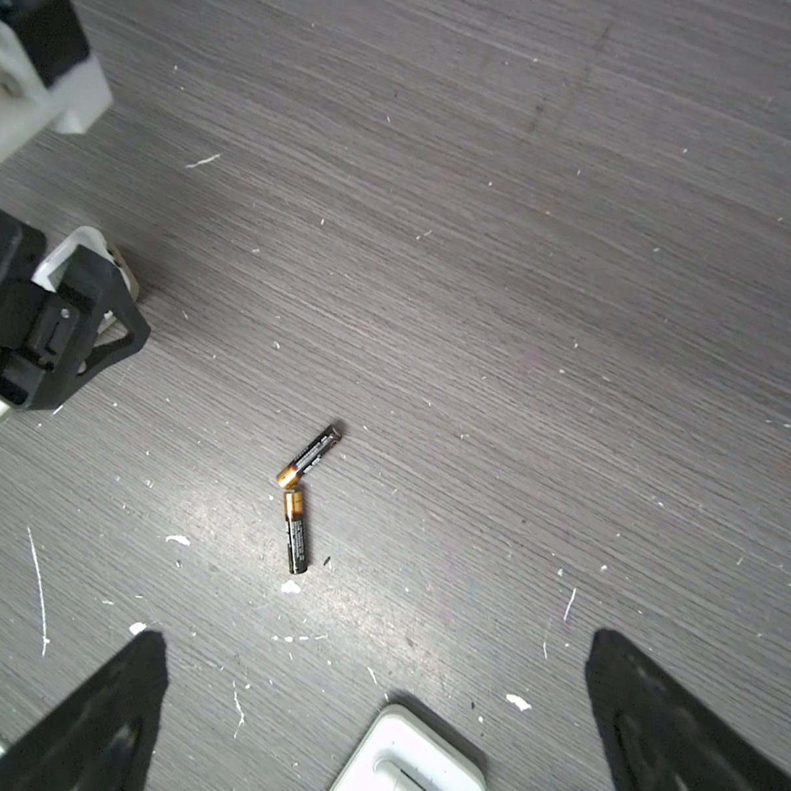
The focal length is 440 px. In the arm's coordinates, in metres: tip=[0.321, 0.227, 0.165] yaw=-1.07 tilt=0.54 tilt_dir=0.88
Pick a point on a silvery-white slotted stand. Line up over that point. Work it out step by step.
Silvery-white slotted stand: pixel (407, 753)
Spot straight below the gripper: (435, 506)
Offset right in the picture ≈ -0.014 m
Offset up in the picture ≈ -0.119 m
Picture right, in the arm's axes = (cos(yaw), sin(yaw)) = (cos(-1.07), sin(-1.07)) = (0.480, -0.877)
Picture up, in the arm's axes = (-sin(yaw), cos(yaw)) = (0.877, 0.480)
Move = offset right * picture right + offset up * picture up = -0.014 * (0.480, -0.877) + (-0.119) * (0.877, 0.480) = (-0.111, -0.045) m
Target = tip + move = (0.321, 0.227) + (-0.111, -0.045) = (0.210, 0.182) m
Length of the move = sqrt((-0.111)^2 + (-0.045)^2) = 0.120 m
Lined up to begin with (within 0.02 m)? 0.120 >= 0.02, so no
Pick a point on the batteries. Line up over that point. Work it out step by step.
Batteries: pixel (297, 532)
Spot straight below the gripper: (435, 506)
Offset right in the picture ≈ -0.076 m
Offset up in the picture ≈ -0.013 m
Picture right, in the arm's axes = (cos(yaw), sin(yaw)) = (cos(-1.07), sin(-1.07)) = (0.480, -0.877)
Picture up, in the arm's axes = (-sin(yaw), cos(yaw)) = (0.877, 0.480)
Move = offset right * picture right + offset up * picture up = -0.076 * (0.480, -0.877) + (-0.013) * (0.877, 0.480) = (-0.048, 0.060) m
Target = tip + move = (0.321, 0.227) + (-0.048, 0.060) = (0.273, 0.287) m
Length of the move = sqrt((-0.048)^2 + 0.060^2) = 0.077 m
Lined up to begin with (within 0.02 m)? 0.077 >= 0.02, so no
